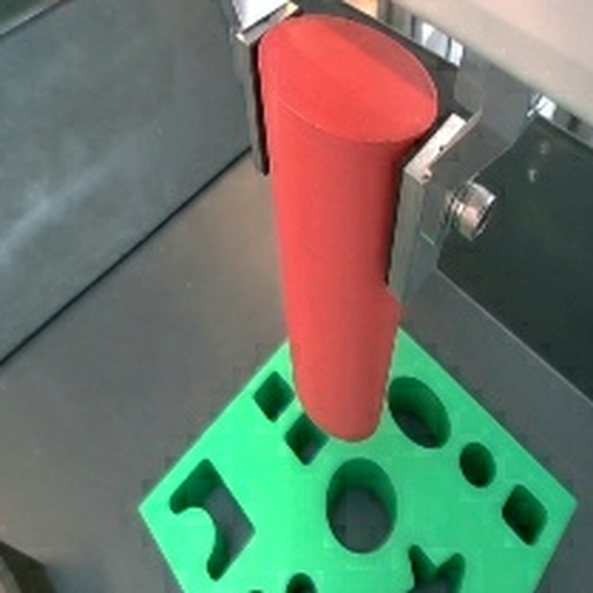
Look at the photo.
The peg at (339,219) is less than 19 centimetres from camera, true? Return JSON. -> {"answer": true}
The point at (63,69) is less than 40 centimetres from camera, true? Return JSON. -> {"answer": false}
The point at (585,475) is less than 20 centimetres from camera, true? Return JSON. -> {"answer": false}
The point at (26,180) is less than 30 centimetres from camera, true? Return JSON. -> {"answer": false}
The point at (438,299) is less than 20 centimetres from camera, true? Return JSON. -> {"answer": false}
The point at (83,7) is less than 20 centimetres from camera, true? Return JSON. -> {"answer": false}
